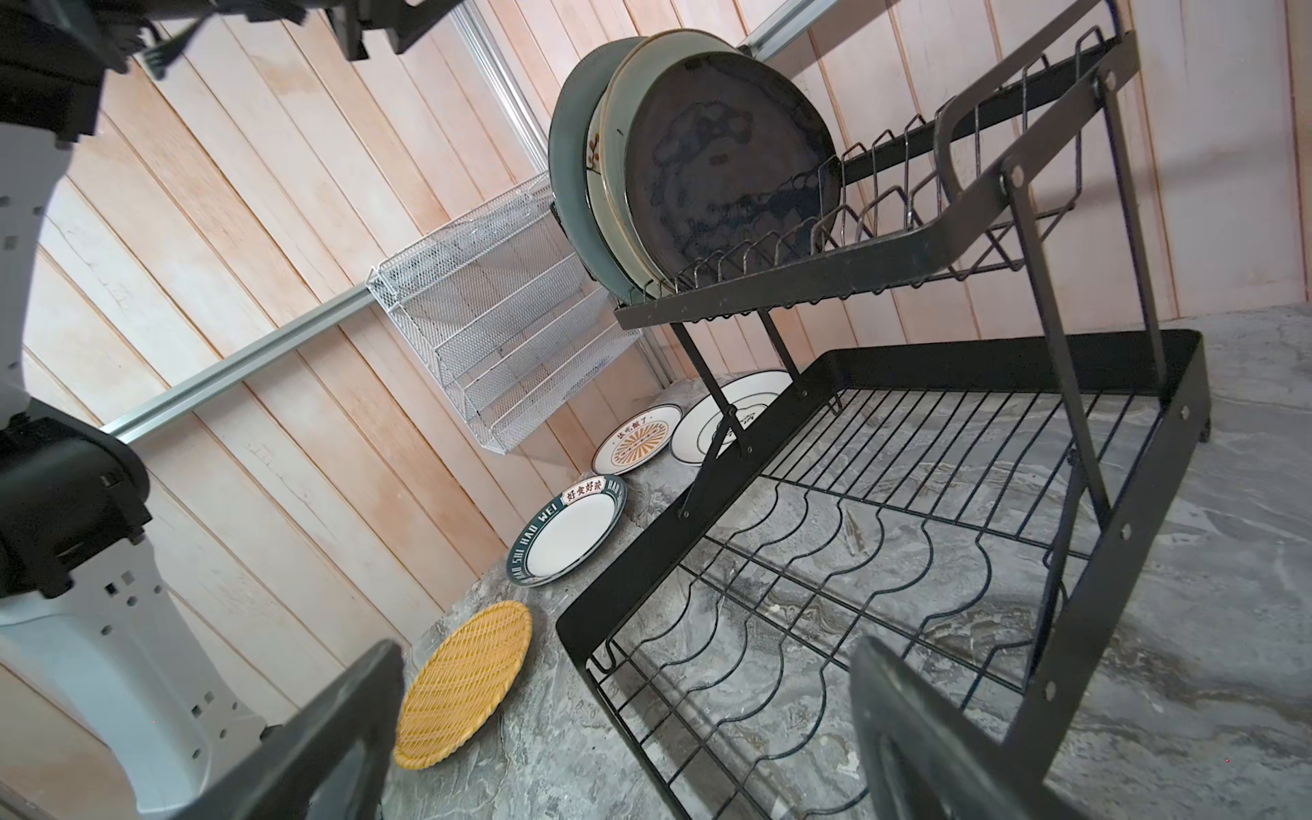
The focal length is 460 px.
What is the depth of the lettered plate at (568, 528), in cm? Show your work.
Actual size ≈ 19.6 cm
Edge pixels: (516, 583), (621, 478)
Size in the image = √((621 − 516)² + (583 − 478)²) = 148 px
Depth = focal length × actual size / size in the image = 460 × 19.6 / 148 = 60.9 cm
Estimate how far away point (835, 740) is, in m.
0.277
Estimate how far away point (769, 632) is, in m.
0.360
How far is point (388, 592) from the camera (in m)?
0.723
